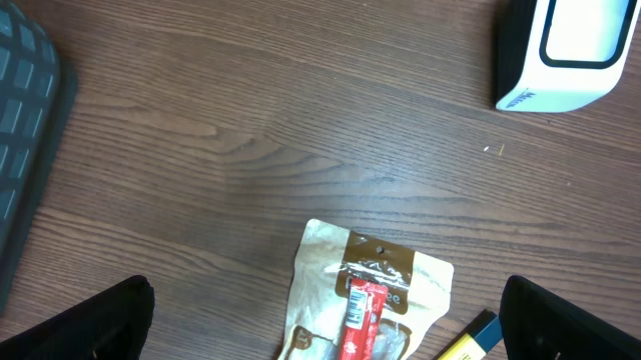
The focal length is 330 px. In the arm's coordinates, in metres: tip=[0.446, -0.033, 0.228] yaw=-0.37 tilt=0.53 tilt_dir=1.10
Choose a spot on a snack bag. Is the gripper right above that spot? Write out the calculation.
Snack bag: pixel (342, 255)
Going straight down, the gripper lands at: (308, 230)
Error right in the picture ≈ 0.032 m
Error up in the picture ≈ -0.023 m
Picture right, in the arm's axes = (cos(yaw), sin(yaw)) = (cos(-0.37), sin(-0.37)) = (0.932, -0.362)
Picture up, in the arm's axes = (-sin(yaw), cos(yaw)) = (0.362, 0.932)
Move = error right * picture right + error up * picture up = 0.032 * (0.932, -0.362) + (-0.023) * (0.362, 0.932) = (0.021, -0.033) m
New position = tip + move = (0.446, -0.033) + (0.021, -0.033) = (0.467, -0.066) m
Distance to move = sqrt(0.021^2 + (-0.033)^2) = 0.039 m
Lined up (within 0.02 m)? 0.039 >= 0.02, so no
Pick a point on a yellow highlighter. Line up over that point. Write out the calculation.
Yellow highlighter: pixel (477, 341)
Going straight down, the gripper lands at: (308, 230)
Error right in the picture ≈ 0.164 m
Error up in the picture ≈ -0.106 m
Picture right, in the arm's axes = (cos(yaw), sin(yaw)) = (cos(-0.37), sin(-0.37)) = (0.932, -0.362)
Picture up, in the arm's axes = (-sin(yaw), cos(yaw)) = (0.362, 0.932)
Move = error right * picture right + error up * picture up = 0.164 * (0.932, -0.362) + (-0.106) * (0.362, 0.932) = (0.114, -0.158) m
New position = tip + move = (0.446, -0.033) + (0.114, -0.158) = (0.560, -0.191) m
Distance to move = sqrt(0.114^2 + (-0.158)^2) = 0.195 m
Lined up already (within 0.02 m)? 0.195 >= 0.02, so no
